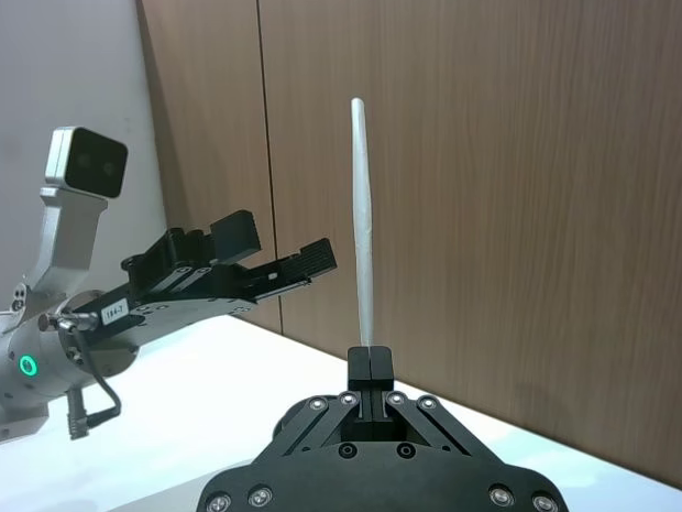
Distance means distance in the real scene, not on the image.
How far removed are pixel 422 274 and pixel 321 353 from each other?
24.1 centimetres

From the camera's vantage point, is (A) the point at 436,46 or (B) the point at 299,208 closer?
(A) the point at 436,46

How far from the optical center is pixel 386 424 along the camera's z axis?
0.146 meters

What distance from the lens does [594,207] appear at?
15.90 inches

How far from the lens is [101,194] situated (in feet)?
0.974

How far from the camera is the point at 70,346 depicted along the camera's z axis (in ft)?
0.814

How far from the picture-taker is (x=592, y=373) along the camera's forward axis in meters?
0.440

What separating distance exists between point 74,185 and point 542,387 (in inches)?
19.07

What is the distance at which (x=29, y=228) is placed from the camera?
2.456 feet

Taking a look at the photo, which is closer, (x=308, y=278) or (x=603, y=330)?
(x=308, y=278)

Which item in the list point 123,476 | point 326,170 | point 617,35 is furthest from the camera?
point 326,170

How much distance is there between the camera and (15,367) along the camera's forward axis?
0.260 meters

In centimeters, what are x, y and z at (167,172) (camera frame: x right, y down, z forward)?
(-35.8, -17.3, 89.1)

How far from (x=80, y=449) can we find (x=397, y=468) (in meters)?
0.540

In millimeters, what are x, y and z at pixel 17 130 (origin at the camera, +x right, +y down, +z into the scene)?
(-536, -208, 710)

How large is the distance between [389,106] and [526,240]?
0.736 ft

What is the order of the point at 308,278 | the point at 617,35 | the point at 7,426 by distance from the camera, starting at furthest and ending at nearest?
the point at 617,35, the point at 7,426, the point at 308,278

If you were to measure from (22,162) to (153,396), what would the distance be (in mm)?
464

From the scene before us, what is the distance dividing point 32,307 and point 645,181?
49.0cm

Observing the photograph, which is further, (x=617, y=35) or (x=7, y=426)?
(x=617, y=35)

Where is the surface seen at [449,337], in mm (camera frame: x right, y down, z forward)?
(136, 103, 544)

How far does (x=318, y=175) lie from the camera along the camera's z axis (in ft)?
2.053

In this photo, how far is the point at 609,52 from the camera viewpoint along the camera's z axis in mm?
369
